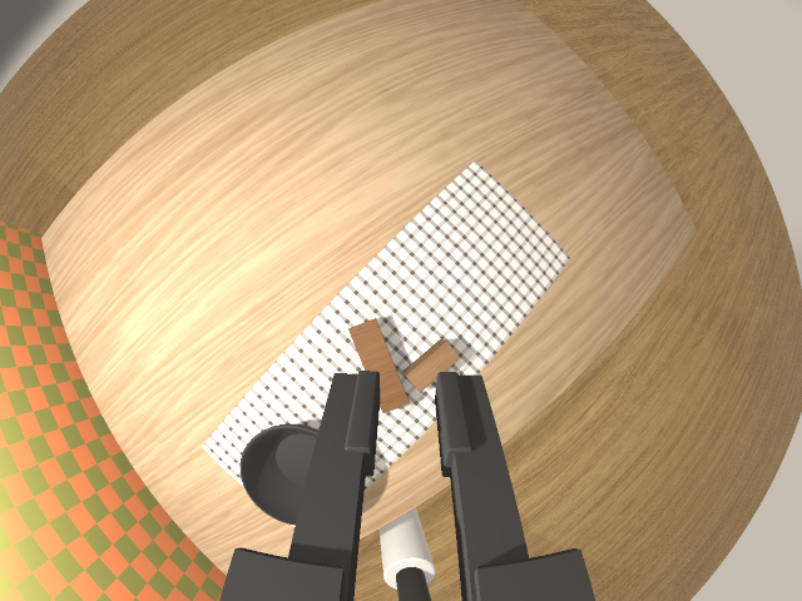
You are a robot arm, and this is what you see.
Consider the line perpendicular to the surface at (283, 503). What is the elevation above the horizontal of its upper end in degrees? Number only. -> 25
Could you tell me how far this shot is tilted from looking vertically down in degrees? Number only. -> 7
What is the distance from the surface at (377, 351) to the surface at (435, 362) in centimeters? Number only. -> 8
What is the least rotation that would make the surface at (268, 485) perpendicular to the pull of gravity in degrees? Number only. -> 60
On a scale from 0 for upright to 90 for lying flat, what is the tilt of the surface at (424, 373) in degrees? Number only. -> 90
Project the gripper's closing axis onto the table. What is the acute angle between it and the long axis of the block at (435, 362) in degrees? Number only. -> 41
